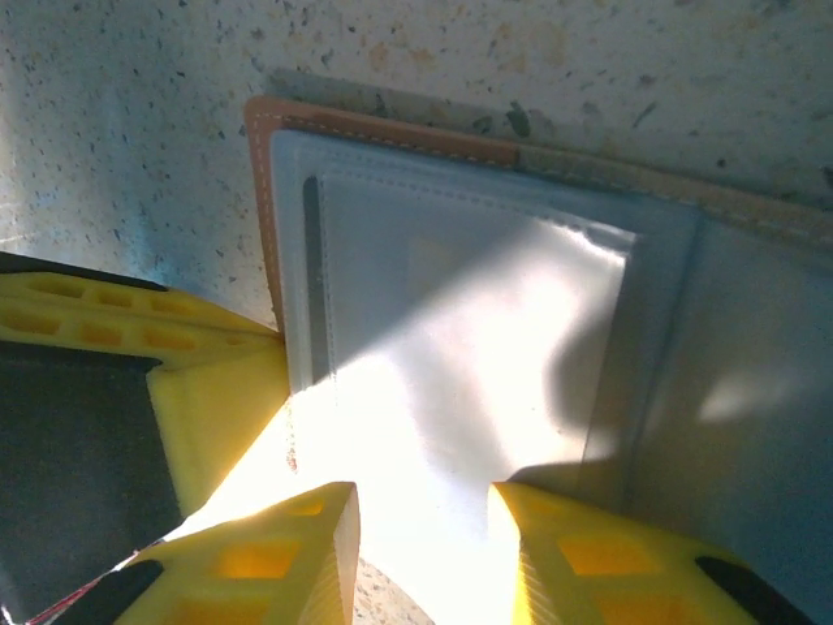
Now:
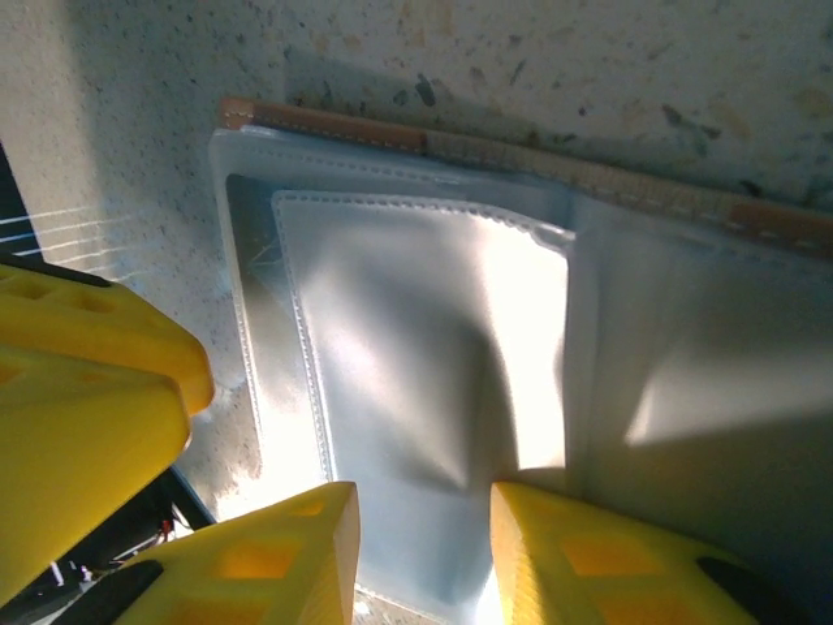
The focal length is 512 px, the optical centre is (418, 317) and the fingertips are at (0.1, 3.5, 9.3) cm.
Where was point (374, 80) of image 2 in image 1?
[447, 101]
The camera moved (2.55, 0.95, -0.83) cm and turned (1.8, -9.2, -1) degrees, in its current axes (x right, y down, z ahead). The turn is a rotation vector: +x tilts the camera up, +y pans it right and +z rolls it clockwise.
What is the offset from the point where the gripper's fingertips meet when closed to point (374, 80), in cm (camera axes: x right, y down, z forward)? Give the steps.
Match in image 1: (447, 101)
Lens distortion: small
Corrected for the turn = (447, 101) rotated by (-1.8, 9.2, 1) degrees = (534, 116)
Shift in x = 534 − 374 = 160 px
Pixels from centre = 534 − 418 = 116 px
Depth = (focal length × move right − pixels from centre × move ahead) ÷ shift = (512 × 2.55 − 116 × (-0.83)) ÷ 160 = (1305.6 − (-96.28)) ÷ 160 = 1401.88 ÷ 160 = 8.8 cm
Right of the camera = (x − centre x) × depth ÷ focal length = (374 − 418) × 8.8 ÷ 512 = -0.8 cm
Down from the camera = (y − centre y) × depth ÷ focal length = (80 − 317) × 8.8 ÷ 512 = -4.1 cm
From the fingertips = (right, down, depth) − fingertips = (-0.8, -4.1, 8.8) − (0.1, 3.5, 9.3) = (-0.9, -7.6, -0.5) cm
Would closing now pinch that exact spot? no
